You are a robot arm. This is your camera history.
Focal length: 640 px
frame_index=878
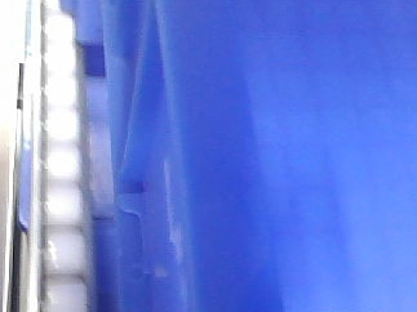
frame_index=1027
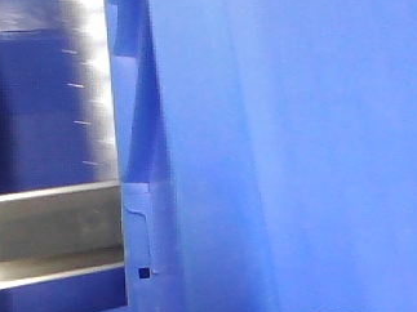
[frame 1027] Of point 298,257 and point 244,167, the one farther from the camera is point 298,257.
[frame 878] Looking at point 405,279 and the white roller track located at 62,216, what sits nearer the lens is point 405,279.
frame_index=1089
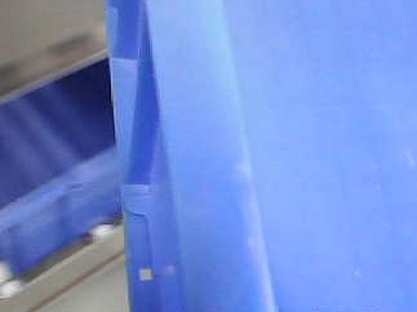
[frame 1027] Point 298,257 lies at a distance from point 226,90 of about 16.7 centimeters.
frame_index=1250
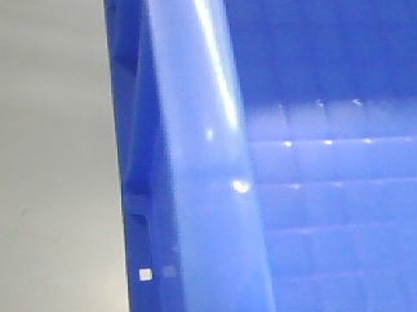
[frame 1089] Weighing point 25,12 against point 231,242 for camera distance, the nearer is point 231,242.
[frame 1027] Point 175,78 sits 12.2 centimeters from the camera.
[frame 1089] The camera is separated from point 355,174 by 29.9 centimeters.
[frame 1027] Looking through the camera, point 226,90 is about 12.3 centimeters away.
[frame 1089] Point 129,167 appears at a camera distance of 22.1 centimeters.
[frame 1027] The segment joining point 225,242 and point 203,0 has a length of 5.5 centimeters.
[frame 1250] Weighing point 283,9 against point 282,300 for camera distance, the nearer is point 282,300.
